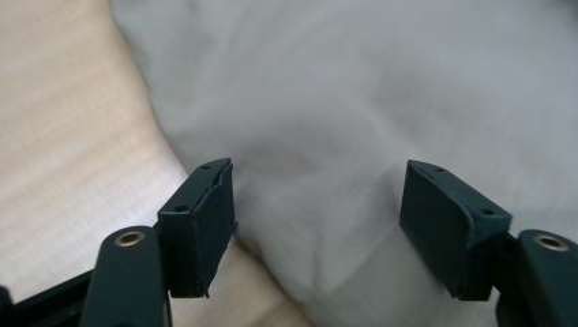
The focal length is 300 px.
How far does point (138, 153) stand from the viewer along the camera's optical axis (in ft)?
0.406

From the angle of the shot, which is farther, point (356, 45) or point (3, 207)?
point (356, 45)

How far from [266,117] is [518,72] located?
12.9 centimetres

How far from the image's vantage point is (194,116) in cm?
10.7

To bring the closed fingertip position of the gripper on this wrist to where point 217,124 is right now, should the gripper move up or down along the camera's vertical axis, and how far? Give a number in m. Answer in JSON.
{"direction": "up", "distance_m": 0.021}

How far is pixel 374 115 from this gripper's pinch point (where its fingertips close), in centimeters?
3.7

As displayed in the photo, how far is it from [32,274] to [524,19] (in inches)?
10.28

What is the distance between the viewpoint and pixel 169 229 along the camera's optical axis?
0.065 meters

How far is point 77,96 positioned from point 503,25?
226 mm

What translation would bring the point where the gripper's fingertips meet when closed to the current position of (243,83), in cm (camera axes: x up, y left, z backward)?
(4.0, 2.8, -0.6)

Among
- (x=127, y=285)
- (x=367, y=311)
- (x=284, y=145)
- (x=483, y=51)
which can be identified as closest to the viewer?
(x=127, y=285)

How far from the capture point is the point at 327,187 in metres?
0.100

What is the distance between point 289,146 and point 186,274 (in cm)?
5.5

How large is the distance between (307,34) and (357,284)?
0.371 ft

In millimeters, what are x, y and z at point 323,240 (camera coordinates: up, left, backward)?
(-24, -11, -92)

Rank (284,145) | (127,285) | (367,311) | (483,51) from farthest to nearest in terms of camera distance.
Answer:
(483,51)
(284,145)
(367,311)
(127,285)

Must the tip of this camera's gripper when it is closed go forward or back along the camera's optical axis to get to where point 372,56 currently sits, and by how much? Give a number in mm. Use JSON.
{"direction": "forward", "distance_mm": 27}

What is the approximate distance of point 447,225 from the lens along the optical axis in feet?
0.244

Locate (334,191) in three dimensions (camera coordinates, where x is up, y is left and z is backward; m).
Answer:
(-0.009, -0.015, -0.099)

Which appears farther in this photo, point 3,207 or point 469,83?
point 469,83

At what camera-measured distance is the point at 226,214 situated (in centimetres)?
8.6

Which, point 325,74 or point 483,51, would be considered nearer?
point 325,74

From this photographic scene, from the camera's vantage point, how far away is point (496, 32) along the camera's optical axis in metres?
0.163

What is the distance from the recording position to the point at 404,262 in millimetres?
90

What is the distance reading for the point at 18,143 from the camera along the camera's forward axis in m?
0.124

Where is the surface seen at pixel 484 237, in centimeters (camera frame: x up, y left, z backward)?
(-1.7, -4.4, -6.6)
